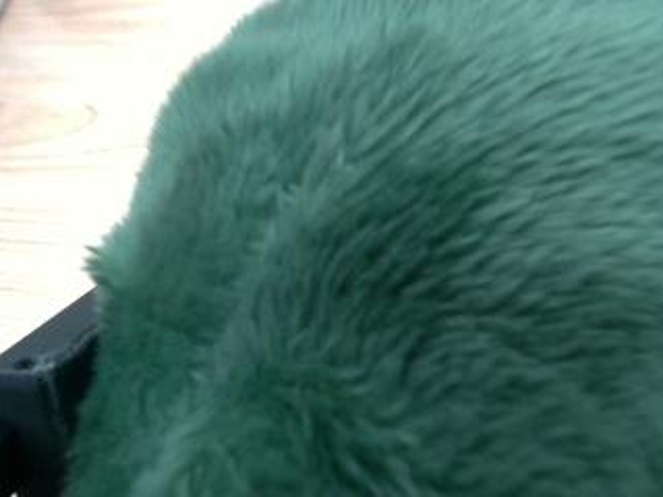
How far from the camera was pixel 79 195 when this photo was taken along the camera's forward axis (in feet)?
0.486

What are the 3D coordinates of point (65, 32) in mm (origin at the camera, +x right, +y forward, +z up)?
(-101, 181, 83)

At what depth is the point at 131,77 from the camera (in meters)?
0.163

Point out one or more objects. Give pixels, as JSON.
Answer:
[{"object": "green fur", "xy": [471, 257]}]

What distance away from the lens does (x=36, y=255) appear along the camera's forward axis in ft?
0.470

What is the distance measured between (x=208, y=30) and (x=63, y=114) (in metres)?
0.058

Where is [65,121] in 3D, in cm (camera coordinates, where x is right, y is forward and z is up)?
(-9.1, 16.2, 4.4)

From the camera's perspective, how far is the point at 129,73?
0.539 ft

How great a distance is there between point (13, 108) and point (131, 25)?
5.1 cm

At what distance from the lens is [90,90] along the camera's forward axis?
16.6 cm

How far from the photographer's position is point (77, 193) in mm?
149

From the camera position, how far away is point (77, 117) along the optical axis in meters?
0.162

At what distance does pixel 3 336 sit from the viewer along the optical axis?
0.135 metres
